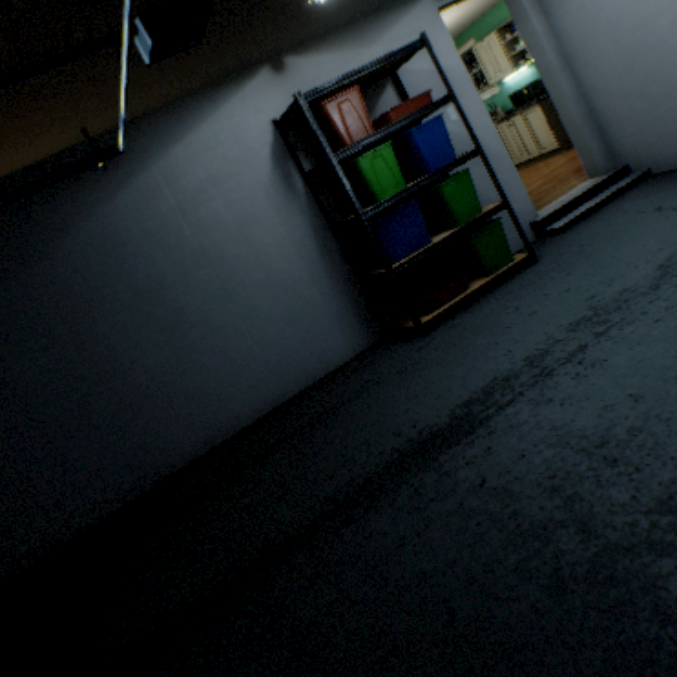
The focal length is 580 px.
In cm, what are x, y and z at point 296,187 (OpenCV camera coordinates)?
(-36, -125, 466)

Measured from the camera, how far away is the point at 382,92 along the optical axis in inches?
193

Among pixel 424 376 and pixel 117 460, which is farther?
pixel 117 460

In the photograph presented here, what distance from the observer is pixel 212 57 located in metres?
3.81

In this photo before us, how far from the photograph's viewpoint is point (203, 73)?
4.04 m

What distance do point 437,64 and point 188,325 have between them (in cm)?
276

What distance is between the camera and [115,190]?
414cm

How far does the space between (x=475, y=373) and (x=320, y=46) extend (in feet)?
10.1

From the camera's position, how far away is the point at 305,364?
15.5 ft

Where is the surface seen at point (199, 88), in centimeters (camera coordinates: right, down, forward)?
(-109, -196, 432)

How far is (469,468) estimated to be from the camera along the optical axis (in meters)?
2.47

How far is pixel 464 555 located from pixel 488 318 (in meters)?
2.33

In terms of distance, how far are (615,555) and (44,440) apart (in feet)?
12.0

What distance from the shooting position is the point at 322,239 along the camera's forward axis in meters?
4.75

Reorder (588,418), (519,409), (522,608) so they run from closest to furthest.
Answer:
(522,608) → (588,418) → (519,409)

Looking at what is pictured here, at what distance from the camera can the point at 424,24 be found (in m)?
5.05

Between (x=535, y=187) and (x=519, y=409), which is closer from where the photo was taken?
(x=519, y=409)

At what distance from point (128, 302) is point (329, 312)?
5.21 feet

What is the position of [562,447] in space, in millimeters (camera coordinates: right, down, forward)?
(818, 393, 2287)

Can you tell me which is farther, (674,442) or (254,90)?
(254,90)

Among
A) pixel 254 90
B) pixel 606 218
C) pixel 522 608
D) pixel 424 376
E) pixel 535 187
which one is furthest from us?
pixel 535 187

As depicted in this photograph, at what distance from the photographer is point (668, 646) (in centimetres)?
141

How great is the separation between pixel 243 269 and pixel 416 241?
4.46ft
